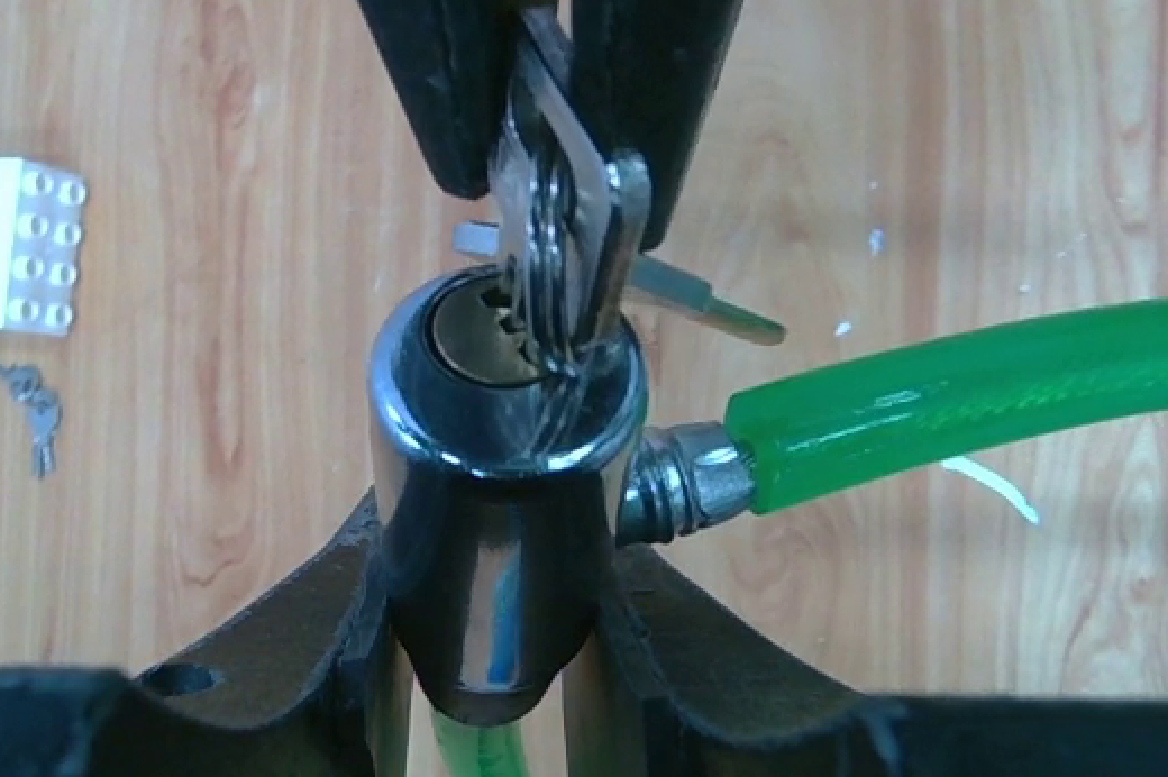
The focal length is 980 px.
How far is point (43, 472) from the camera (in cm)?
38.6
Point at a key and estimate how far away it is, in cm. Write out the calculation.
Location: (41, 407)
Edge pixels: (42, 387), (42, 477)
Size in the image = 477 - 387 = 90 px
Real size ≈ 3.6 cm
Distance from the camera = focal length · real size / size in the image = 980 · 3.6 / 90 = 39.2 cm
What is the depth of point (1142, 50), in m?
0.251
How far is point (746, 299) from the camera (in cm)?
28.6
